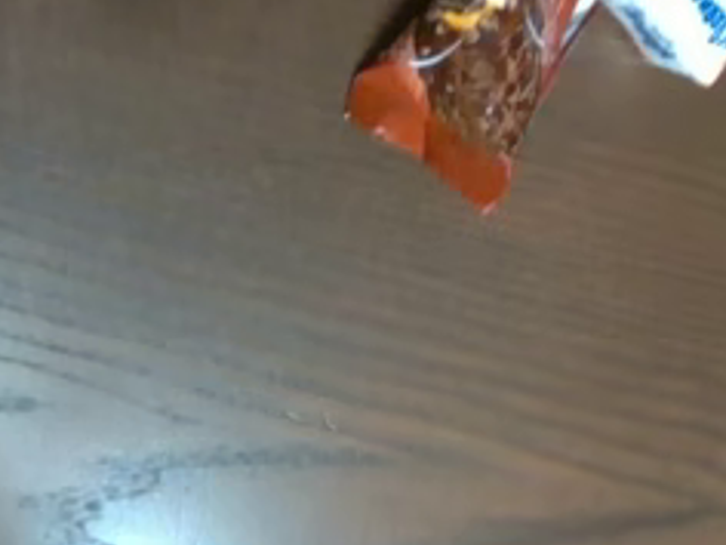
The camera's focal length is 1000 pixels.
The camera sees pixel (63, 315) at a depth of 11 inches.
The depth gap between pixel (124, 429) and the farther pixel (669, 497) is 2 inches.
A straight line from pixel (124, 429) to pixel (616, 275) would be 6 inches long.
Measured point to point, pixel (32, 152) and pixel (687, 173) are 7 inches apart.
